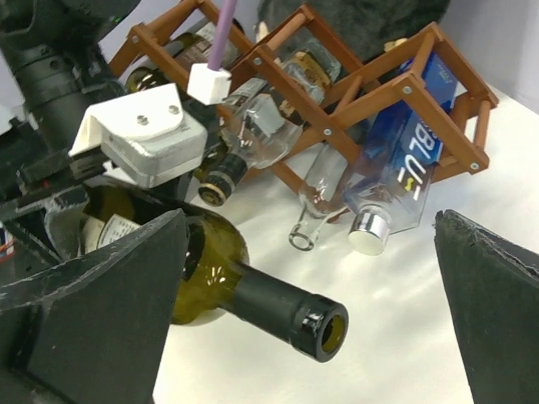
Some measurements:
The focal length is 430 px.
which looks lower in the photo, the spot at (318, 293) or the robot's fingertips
The spot at (318, 293).

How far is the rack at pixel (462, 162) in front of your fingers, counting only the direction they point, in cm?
19.5 cm.

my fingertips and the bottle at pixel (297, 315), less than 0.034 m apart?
No.

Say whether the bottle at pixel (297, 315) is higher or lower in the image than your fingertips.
Lower.

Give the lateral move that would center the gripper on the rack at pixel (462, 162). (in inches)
Right 5.8 in.

